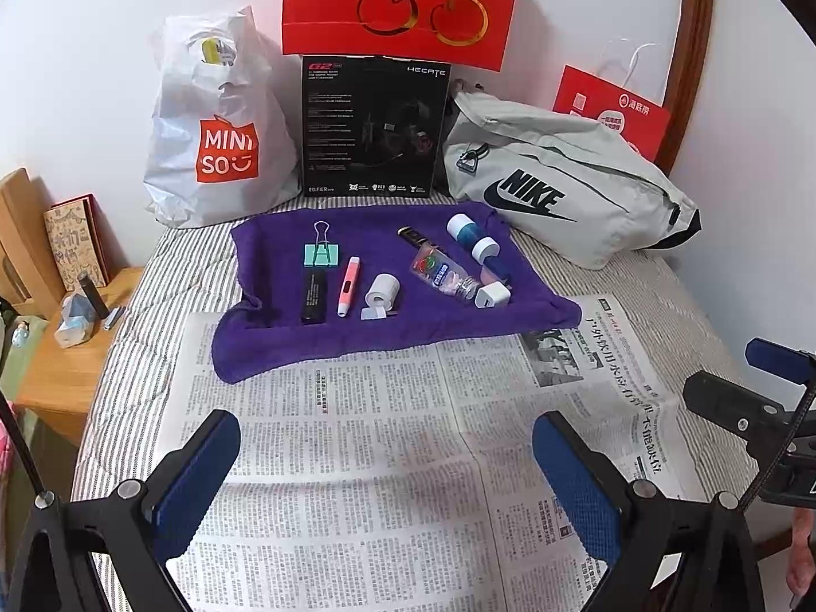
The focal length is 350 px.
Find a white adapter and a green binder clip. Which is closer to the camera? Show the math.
White adapter: at (491, 297), depth ≈ 37.1 cm
Green binder clip: at (320, 254), depth ≈ 41.7 cm
Comparison: 37.1 < 41.7
Closer: white adapter
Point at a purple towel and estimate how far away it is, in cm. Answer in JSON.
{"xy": [287, 341], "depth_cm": 31.1}
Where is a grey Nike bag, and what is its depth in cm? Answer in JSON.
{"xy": [557, 196], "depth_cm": 43.9}
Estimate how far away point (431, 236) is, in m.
0.478
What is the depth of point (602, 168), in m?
0.398
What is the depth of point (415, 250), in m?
0.455
